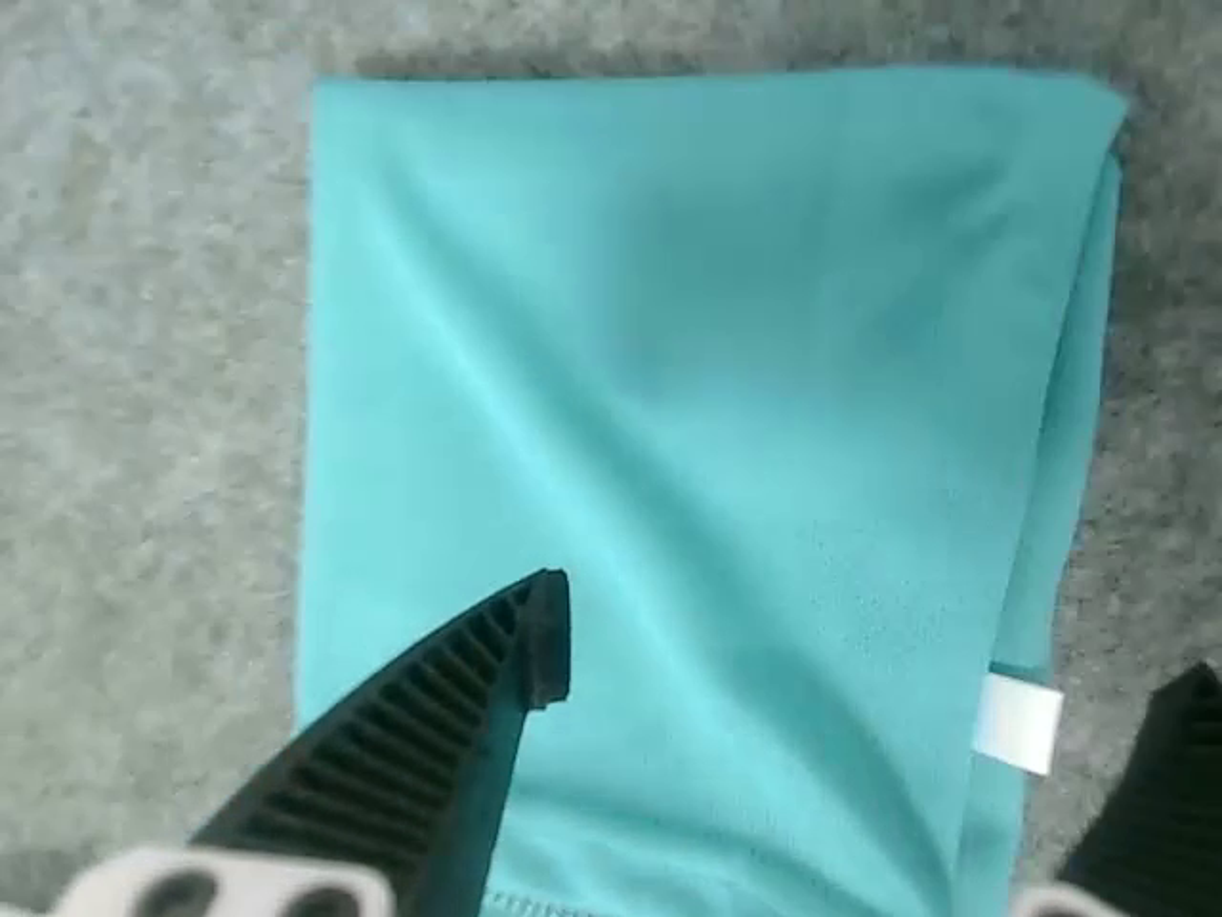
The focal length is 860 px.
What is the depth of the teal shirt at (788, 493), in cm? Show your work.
True span: about 16.4 cm
Endpoints: (307, 478), (1079, 503)
Span in the image = sqrt((1079 - 307)^2 + (503 - 478)^2) = 772 px
Depth = focal length * true span / span in the image = 860 * 16.4 / 772 = 18.3 cm
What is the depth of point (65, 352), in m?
0.214
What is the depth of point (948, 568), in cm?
16.7
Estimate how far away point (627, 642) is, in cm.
18.7
